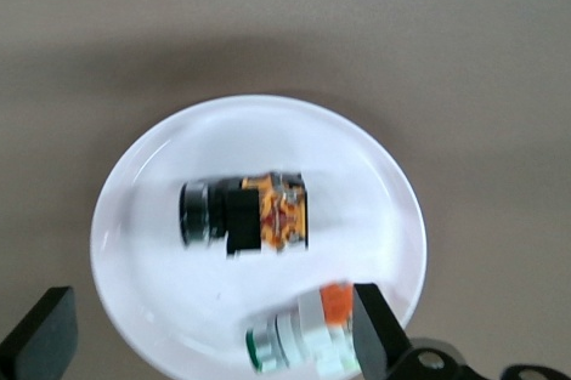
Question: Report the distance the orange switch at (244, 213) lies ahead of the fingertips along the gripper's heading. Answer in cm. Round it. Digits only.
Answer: 8

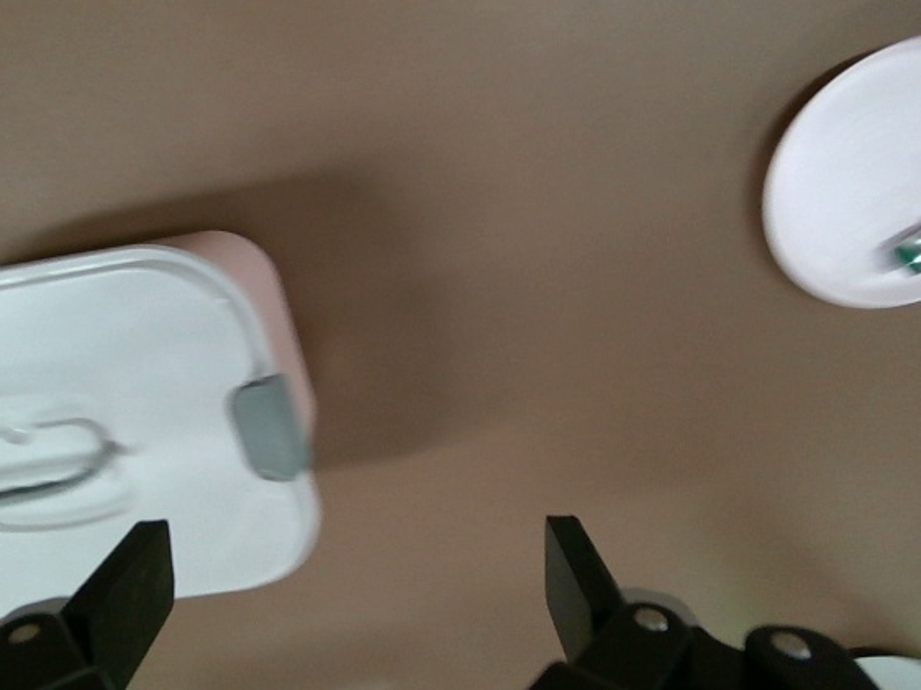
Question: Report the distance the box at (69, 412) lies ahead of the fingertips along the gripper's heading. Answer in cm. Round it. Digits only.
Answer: 21

